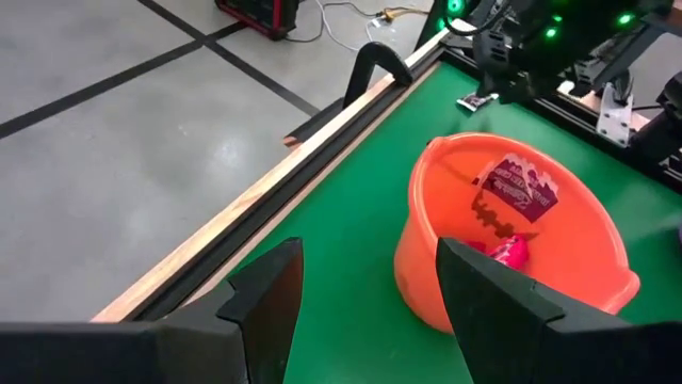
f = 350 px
[request] Image-space vertical direction needed to move the dark red wrapper located at column 520, row 189 onto the orange bucket located at column 420, row 269: up or down?
[reply] down
[request] Judging by the picture, is the gripper right of the dark red wrapper located at column 520, row 189 or left of it?
[reply] left
[request] In the frame, are the gripper jaws left or right of the orange bucket located at column 420, row 269?
[reply] left
